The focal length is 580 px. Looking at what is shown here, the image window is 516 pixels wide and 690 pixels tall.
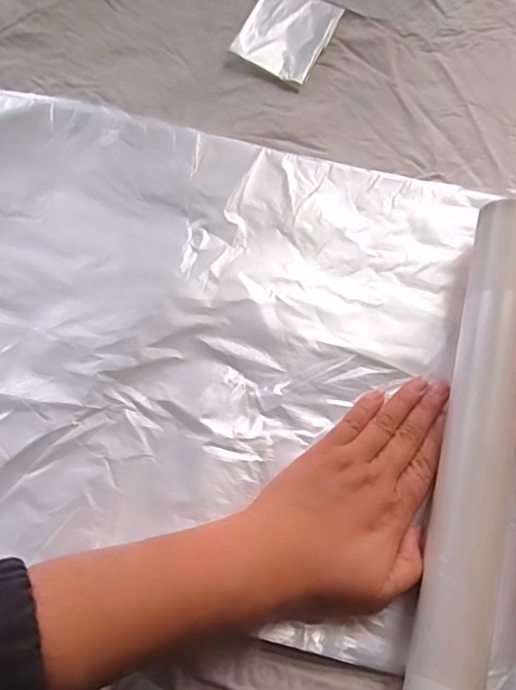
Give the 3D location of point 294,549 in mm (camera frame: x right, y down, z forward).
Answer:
(19, 103, 294)

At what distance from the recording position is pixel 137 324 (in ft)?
1.225

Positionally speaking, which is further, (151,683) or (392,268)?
(392,268)

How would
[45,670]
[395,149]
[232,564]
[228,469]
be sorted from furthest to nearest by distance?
[395,149] > [228,469] > [232,564] > [45,670]

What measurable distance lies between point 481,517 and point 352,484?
0.071 meters

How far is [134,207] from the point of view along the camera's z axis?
402mm

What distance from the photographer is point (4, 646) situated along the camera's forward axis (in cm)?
22.9

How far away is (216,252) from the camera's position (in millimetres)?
389

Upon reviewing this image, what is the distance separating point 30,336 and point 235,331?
0.130 meters

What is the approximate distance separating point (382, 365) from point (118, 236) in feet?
0.646

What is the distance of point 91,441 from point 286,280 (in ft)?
0.524

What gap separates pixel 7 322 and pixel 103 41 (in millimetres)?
241

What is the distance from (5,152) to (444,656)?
16.49 inches

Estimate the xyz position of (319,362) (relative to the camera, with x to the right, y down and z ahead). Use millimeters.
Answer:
(39, 11, 369)

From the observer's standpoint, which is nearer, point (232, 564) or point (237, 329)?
point (232, 564)

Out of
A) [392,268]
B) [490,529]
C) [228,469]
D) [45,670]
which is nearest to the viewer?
[45,670]

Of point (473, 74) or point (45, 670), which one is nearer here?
point (45, 670)

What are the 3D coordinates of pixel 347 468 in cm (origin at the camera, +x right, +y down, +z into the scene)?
(5.1, 7.0, 32.8)

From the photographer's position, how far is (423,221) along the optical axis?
40.2cm

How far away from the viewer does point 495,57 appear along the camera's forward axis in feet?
1.519

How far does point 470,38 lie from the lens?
46.7 cm

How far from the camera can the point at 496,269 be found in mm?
352

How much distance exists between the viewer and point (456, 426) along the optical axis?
33.3cm
